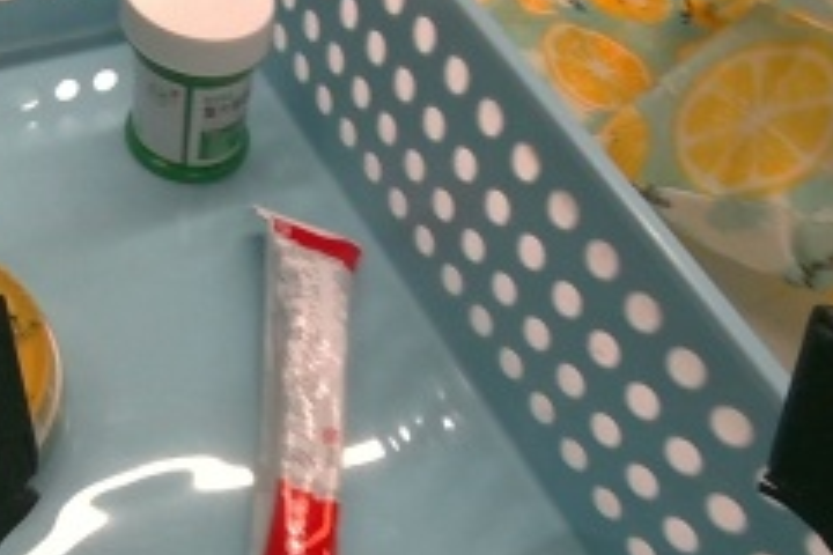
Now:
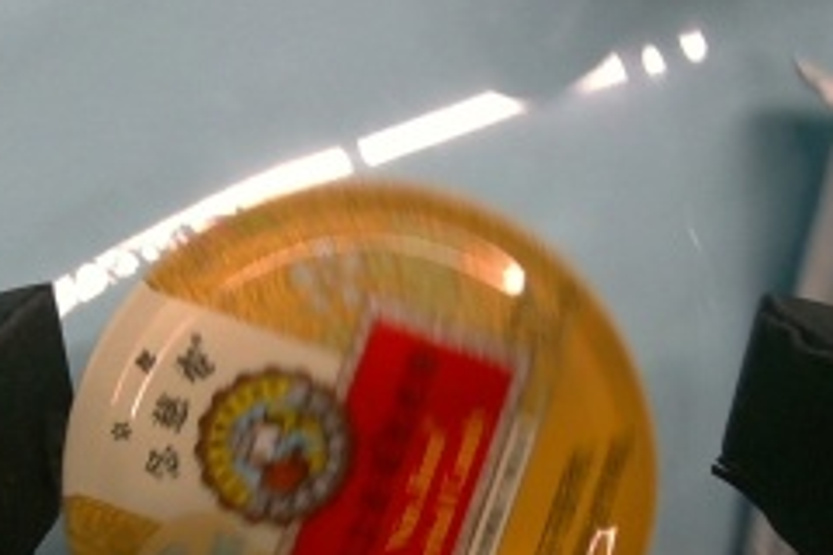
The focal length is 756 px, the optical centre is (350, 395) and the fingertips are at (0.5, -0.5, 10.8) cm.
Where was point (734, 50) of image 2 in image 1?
[237, 210]
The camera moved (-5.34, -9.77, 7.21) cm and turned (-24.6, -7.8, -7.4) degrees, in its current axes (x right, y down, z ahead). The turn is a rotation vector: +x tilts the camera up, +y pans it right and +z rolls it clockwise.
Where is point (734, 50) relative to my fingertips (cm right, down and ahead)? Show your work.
Same point in image 1: (237, 210)
Lens distortion: small
Without the rotation = (237, 210) rotated by (24.6, 7.8, 7.4) degrees = (383, -208)
Disparity in x = 383 - 734 = -351 px
Pixels from centre = 383 - 350 = 33 px
Depth = (focal length * move right - pixels from centre * move ahead) / disparity = (756 * (-5.34) - 33 * 7.21) / (-351) = (-4037.04 - 237.93) / (-351) = -4274.97 / (-351) = 12.2 cm
Right of the camera = (x - centre x) * depth / focal length = (734 - 350) * 12.2 / 756 = 6.2 cm
Down from the camera = (y - centre y) * depth / focal length = (50 - 395) * 12.2 / 756 = -5.6 cm
Offset = (right, down, depth) - fingertips = (6.2, -5.6, 12.2) - (0.5, -0.5, 10.8) = (5.7, -5.1, 1.4) cm
Between the fingers? no
